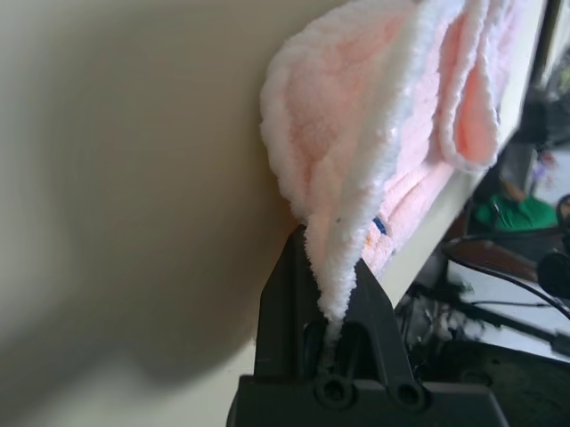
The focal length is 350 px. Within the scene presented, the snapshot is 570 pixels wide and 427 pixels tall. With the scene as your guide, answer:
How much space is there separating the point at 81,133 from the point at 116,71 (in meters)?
0.014

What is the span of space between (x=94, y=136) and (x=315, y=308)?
62 millimetres

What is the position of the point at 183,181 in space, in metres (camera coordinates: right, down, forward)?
(-0.026, -0.009, 0.091)

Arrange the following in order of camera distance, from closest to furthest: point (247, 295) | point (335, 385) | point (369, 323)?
point (335, 385)
point (369, 323)
point (247, 295)

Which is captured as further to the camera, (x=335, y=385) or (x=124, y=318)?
(x=124, y=318)

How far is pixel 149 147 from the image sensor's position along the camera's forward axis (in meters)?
0.081

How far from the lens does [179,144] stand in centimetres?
8.7

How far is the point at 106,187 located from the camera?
7.6cm

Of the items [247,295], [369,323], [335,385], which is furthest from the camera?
[247,295]

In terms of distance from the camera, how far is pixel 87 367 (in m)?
0.082

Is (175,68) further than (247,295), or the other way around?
(247,295)

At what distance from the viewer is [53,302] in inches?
2.87

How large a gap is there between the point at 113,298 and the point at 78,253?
15 millimetres

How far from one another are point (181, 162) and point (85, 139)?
24mm

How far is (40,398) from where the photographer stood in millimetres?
75

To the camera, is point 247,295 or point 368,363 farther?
point 247,295

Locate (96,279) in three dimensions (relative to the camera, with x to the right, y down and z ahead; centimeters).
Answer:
(-4.2, 1.5, 7.9)

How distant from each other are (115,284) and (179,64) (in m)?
0.054

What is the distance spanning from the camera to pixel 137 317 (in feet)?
0.294

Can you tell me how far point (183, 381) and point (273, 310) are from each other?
4.6 cm

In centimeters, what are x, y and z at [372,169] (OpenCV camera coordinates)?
(1.9, -1.0, 7.7)

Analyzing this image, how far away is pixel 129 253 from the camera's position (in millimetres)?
84

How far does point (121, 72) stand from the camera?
0.235 ft
